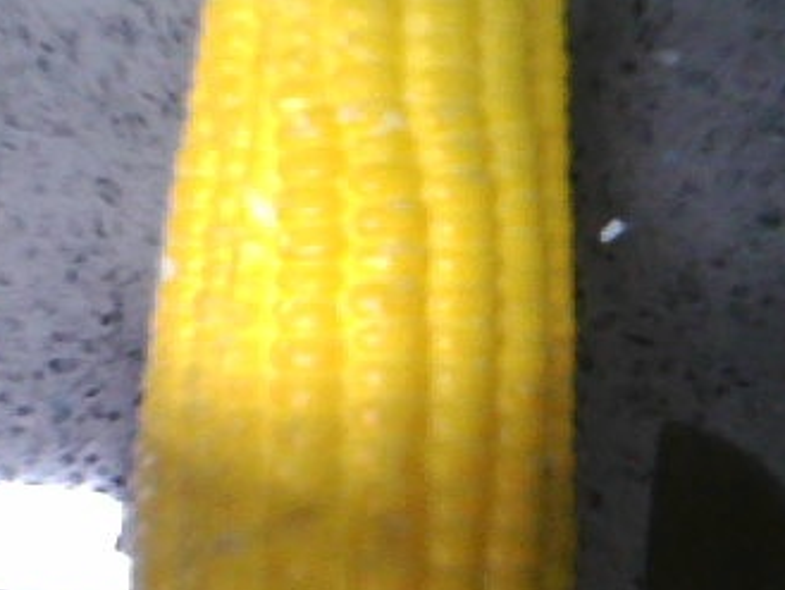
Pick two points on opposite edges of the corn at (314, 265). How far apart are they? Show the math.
Actual size ≈ 4.6 cm
Opposite edges: (163, 265), (573, 265)
Apparent size = 573 - 163 = 410 px
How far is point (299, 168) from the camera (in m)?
0.122
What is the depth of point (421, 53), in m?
0.123
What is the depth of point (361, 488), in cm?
11.6
